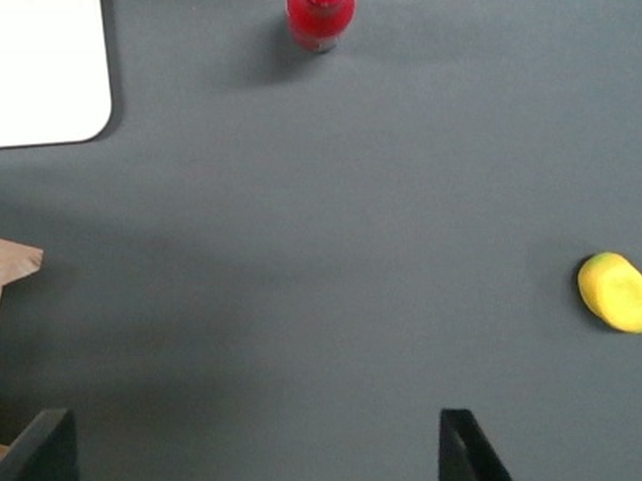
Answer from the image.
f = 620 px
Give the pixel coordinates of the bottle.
(320, 5)

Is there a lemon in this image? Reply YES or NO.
YES.

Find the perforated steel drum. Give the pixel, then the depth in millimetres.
I can't find the perforated steel drum in this picture.

